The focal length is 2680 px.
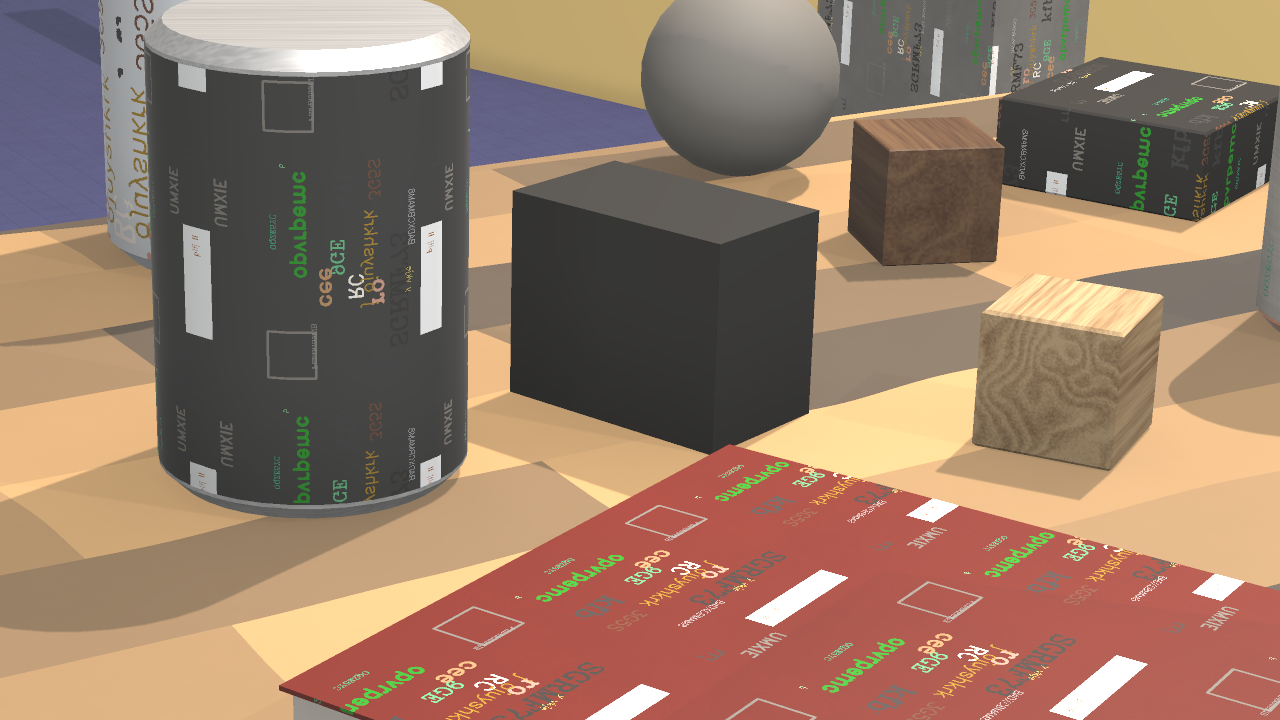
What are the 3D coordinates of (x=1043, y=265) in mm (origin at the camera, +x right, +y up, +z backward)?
(123, 29, -820)

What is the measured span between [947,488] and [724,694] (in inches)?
6.85

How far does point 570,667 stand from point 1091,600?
10.8cm

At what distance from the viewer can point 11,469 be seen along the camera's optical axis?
0.641 metres

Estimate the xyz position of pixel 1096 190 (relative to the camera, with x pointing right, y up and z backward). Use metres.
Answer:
(0.151, 0.056, -0.885)

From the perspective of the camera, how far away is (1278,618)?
52.3cm

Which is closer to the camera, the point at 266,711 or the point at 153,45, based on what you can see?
the point at 266,711

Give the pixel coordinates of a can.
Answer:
(309, 251)

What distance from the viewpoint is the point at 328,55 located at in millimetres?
582

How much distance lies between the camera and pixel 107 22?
0.770 meters

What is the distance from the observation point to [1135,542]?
2.028 feet

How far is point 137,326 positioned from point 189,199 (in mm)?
153

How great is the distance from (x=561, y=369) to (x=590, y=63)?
3308mm

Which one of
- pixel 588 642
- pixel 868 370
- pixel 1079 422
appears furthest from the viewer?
pixel 868 370

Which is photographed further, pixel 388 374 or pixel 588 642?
pixel 388 374

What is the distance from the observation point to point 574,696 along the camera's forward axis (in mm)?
483

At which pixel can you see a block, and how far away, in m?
(663, 304), 0.660 m

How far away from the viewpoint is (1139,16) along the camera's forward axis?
10.984ft

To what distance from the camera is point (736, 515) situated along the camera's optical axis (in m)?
0.564
